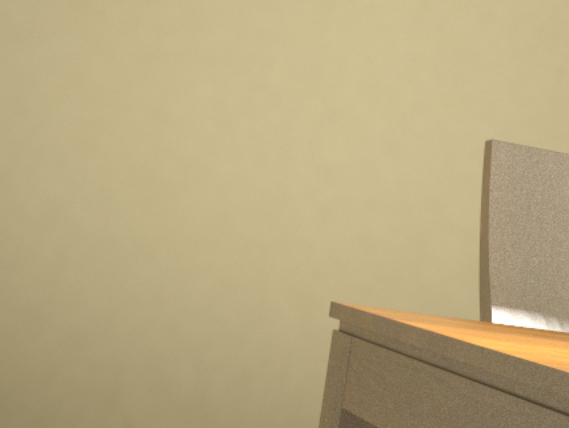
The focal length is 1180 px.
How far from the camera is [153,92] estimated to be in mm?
3850

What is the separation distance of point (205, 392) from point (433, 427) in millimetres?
2981

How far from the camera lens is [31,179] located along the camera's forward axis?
3753mm

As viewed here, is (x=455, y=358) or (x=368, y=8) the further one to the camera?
(x=368, y=8)

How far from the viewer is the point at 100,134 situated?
381 cm

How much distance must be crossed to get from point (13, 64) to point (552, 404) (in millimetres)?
3150

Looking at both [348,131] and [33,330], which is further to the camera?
[348,131]

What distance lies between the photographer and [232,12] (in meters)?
3.91

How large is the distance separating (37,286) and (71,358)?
25cm

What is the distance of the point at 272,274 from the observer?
3.97 metres

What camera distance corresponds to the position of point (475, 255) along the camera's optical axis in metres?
4.17

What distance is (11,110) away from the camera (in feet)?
12.2

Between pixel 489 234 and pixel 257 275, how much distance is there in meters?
2.48

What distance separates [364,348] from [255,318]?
2.80m

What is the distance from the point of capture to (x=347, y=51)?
4.02m

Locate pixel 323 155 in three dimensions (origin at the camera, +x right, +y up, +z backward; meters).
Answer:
(0.13, 0.20, -4.01)

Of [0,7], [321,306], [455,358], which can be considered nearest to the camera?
[455,358]

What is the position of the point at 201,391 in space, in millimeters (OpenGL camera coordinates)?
(-269, -579, -3915)

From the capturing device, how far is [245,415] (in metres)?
3.96

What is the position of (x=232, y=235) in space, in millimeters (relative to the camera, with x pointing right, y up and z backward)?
(-171, -70, -3932)

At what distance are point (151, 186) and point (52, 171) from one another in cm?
32

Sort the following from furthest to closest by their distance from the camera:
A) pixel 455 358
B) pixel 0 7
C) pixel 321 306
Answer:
1. pixel 321 306
2. pixel 0 7
3. pixel 455 358
